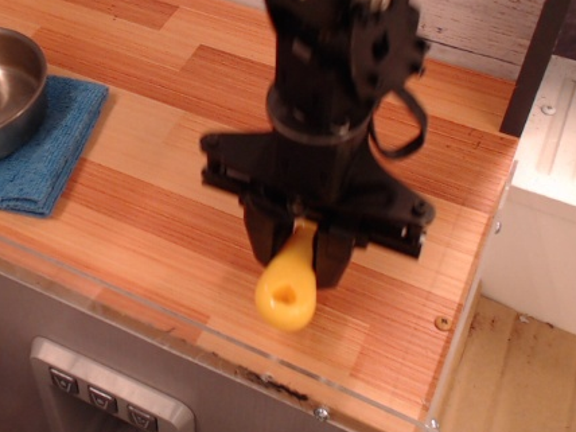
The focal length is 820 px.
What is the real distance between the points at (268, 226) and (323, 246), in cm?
2.6
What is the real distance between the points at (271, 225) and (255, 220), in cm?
0.8
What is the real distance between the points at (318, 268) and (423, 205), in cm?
6.2
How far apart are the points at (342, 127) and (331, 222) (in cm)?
6.3
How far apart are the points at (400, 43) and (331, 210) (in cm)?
9.8
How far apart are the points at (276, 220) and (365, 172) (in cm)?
4.8
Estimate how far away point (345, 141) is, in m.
0.310
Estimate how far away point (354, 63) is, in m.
0.266
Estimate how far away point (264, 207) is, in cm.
35.3
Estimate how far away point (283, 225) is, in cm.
38.3
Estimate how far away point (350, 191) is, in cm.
33.5
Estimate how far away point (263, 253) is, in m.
0.381
